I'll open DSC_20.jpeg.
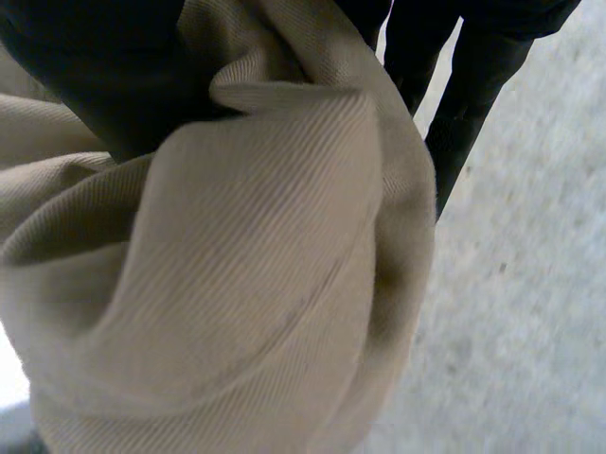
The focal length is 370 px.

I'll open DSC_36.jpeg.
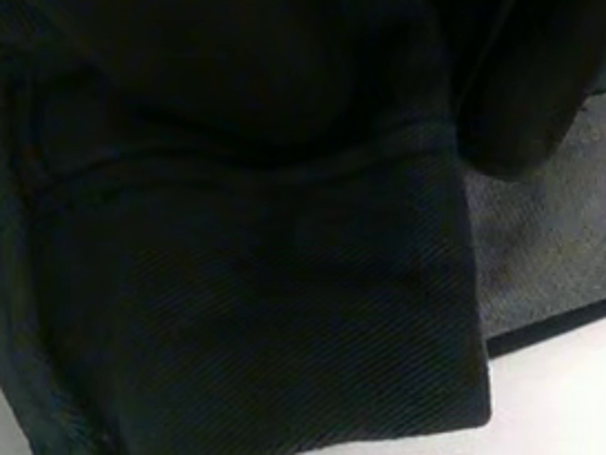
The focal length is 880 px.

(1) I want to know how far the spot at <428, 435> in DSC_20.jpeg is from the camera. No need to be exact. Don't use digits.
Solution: Forty-five centimetres
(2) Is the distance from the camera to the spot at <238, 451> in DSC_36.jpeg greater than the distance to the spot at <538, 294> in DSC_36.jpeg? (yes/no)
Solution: No
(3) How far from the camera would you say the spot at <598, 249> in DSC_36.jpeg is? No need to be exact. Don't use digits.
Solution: Seventeen centimetres
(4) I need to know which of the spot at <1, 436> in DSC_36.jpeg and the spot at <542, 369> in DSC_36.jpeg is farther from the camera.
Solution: The spot at <542, 369> in DSC_36.jpeg
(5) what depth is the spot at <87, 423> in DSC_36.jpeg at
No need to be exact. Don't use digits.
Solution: Eleven centimetres
